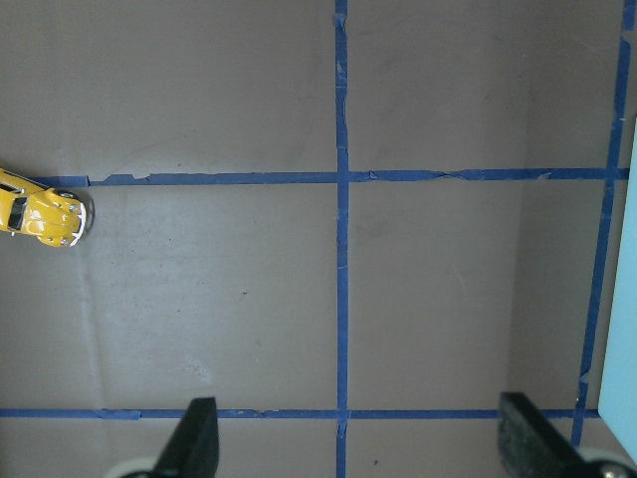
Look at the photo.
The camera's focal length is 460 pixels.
Operator: Report the distance the yellow beetle car lies ahead of the fingertips along the gripper's heading. In m, please. A rough figure will do. Return JSON.
Robot: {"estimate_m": 0.25}
Operator: How far does the yellow beetle car sit to either side of the jaws? In m, please. A rough figure will do. Return JSON. Count right as positive.
Robot: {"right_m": -0.26}
